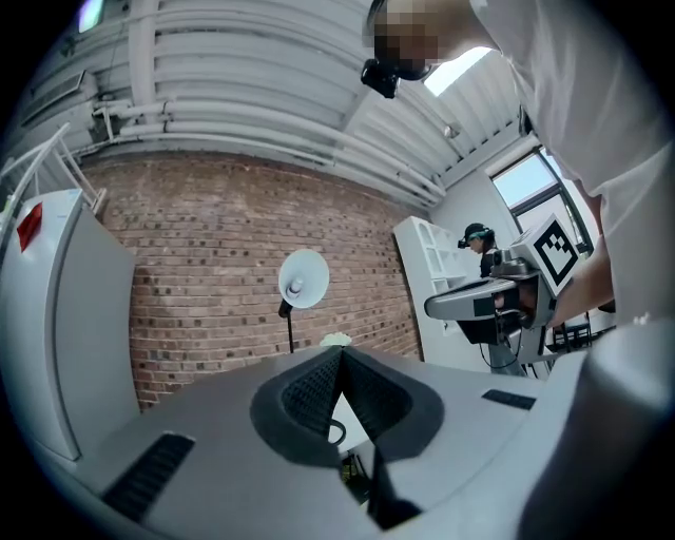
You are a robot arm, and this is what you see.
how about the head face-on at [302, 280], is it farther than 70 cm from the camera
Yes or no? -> No.
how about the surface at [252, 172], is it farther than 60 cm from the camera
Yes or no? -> Yes.
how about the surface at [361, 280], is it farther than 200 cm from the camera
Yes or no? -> No.
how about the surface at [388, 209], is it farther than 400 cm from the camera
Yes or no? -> No.
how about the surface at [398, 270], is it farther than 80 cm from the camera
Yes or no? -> Yes.
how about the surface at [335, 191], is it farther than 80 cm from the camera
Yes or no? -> Yes.
